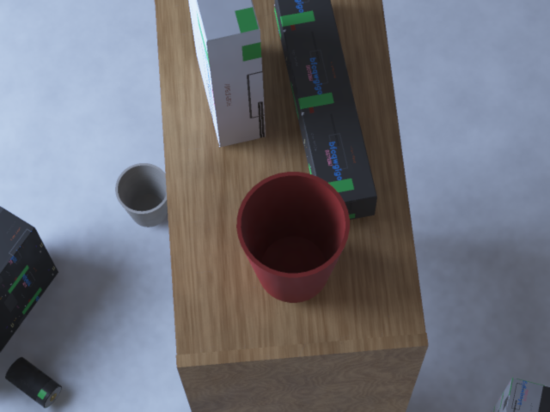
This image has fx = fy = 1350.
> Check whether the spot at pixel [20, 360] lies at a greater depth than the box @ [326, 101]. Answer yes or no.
yes
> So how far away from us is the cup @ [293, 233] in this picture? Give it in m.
1.02
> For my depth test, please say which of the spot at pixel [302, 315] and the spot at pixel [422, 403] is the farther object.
spot at pixel [422, 403]
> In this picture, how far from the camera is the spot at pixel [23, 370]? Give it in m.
1.61
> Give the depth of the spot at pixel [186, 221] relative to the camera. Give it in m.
1.03
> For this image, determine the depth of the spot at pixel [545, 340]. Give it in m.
1.65
